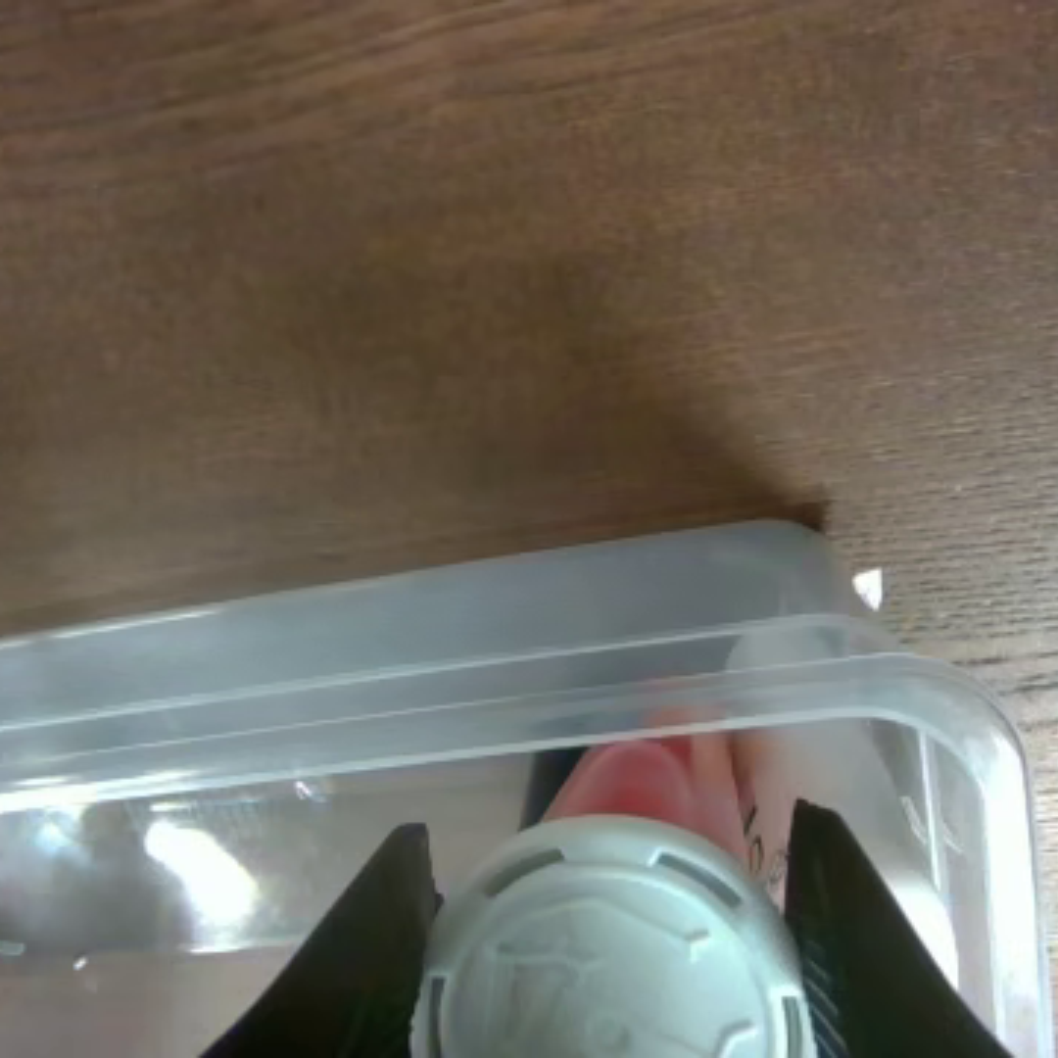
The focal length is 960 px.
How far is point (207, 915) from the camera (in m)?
0.287
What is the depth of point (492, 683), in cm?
15.7
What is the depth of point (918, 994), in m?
0.062
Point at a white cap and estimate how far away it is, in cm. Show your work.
Position in the image: (609, 950)
Opposite edges: (433, 937), (789, 937)
Size in the image = 789 - 433 = 356 px
True size ≈ 2.8 cm
Depth = focal length * true size / size in the image = 960 * 2.8 / 356 = 7.6 cm
